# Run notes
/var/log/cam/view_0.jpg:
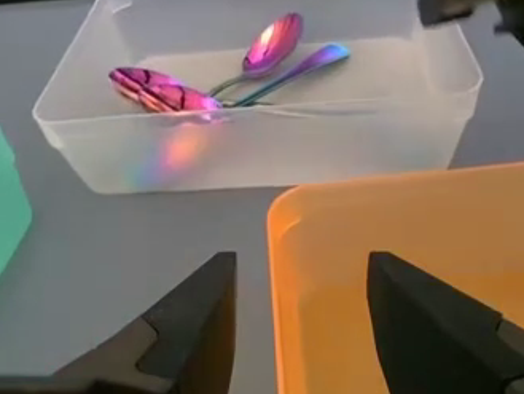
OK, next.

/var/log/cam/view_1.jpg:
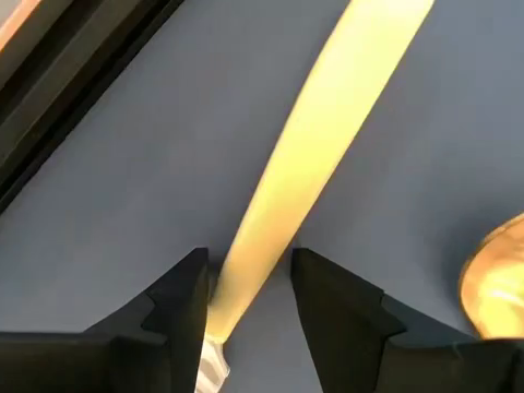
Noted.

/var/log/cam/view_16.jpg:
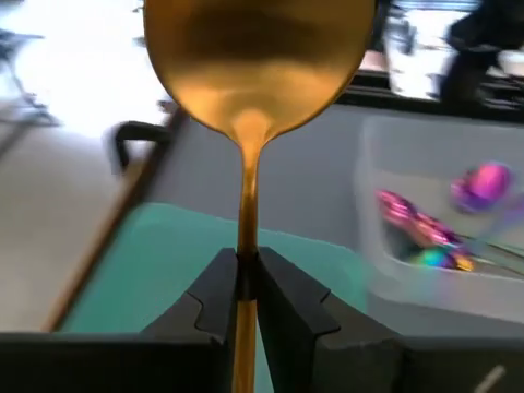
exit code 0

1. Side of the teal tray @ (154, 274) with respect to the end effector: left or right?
Looks like left.
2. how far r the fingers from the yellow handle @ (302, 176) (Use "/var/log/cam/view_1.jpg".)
It's 30 millimeters.
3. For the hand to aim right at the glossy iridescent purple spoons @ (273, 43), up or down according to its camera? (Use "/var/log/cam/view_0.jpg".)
Nudge it up.
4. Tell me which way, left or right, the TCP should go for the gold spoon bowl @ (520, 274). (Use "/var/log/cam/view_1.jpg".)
Right, I think.
